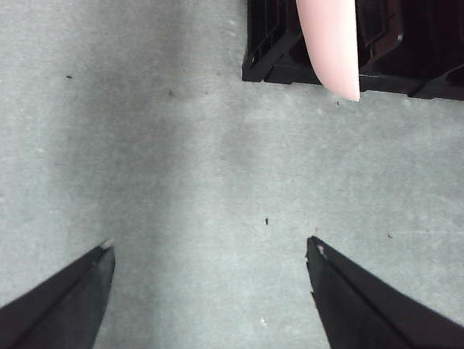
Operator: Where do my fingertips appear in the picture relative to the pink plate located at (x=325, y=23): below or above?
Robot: Below
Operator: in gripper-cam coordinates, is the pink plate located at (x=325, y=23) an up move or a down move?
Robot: Up
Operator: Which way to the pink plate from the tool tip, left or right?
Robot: Right
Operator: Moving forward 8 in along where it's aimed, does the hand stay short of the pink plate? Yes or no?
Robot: No
